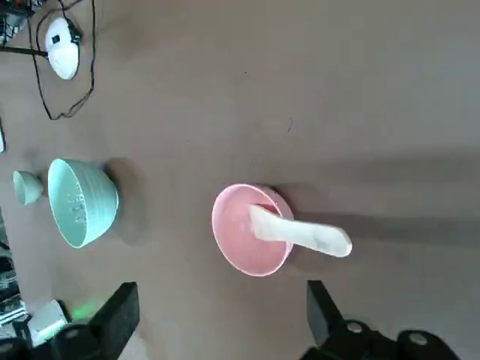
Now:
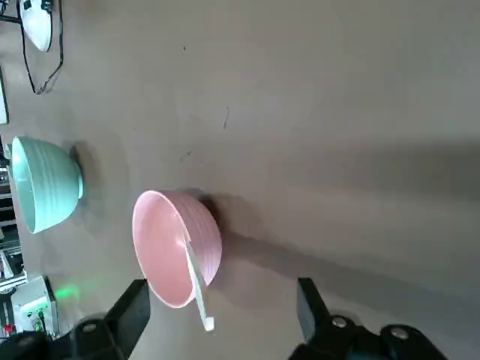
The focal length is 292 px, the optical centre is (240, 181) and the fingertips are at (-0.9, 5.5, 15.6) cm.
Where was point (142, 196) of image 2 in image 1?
[227, 190]
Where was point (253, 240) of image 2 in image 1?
[323, 214]
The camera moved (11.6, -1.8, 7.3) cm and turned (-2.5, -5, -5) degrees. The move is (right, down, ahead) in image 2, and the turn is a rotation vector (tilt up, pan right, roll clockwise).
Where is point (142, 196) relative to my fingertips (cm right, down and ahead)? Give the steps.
Match in image 1: (227, 190)
Lens distortion: small
With the camera's turn undone = (227, 190) rotated by (2.5, 5, 5) degrees = (252, 177)
Parallax in x = 252 − 142 = 110 px
Pixels from centre = 252 − 240 = 12 px
Depth = (focal length × move right − pixels from centre × move ahead) / parallax = (292 × 11.6 − 12 × 7.3) / 110 = (3387.2 − 87.6) / 110 = 3299.6 / 110 = 30.0 cm
Right of the camera = (x − centre x) × depth / focal length = (142 − 240) × 30.0 / 292 = -10.1 cm
Down from the camera = (y − centre y) × depth / focal length = (196 − 181) × 30.0 / 292 = 1.5 cm
Offset = (right, down, depth) − fingertips = (-10.1, 1.5, 30.0) − (-0.9, 5.5, 15.6) = (-9.2, -4.0, 14.4) cm
Is that point where the fingertips would close? no
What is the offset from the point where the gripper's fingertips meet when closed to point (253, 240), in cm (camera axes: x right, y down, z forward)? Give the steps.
Match in image 1: (323, 214)
Lens distortion: small
With the camera's turn undone = (323, 214) rotated by (2.5, 5, 5) degrees = (348, 210)
Parallax in x = 348 − 253 = 95 px
Pixels from centre = 348 − 240 = 108 px
Depth = (focal length × move right − pixels from centre × move ahead) / parallax = (292 × 11.6 − 108 × 7.3) / 95 = (3387.2 − 788.4) / 95 = 2598.8 / 95 = 27.4 cm
Right of the camera = (x − centre x) × depth / focal length = (253 − 240) × 27.4 / 292 = 1.2 cm
Down from the camera = (y − centre y) × depth / focal length = (240 − 181) × 27.4 / 292 = 5.5 cm
Offset = (right, down, depth) − fingertips = (1.2, 5.5, 27.4) − (-0.9, 5.5, 15.6) = (2.1, 0.0, 11.8) cm
Is that point where the fingertips would close? no
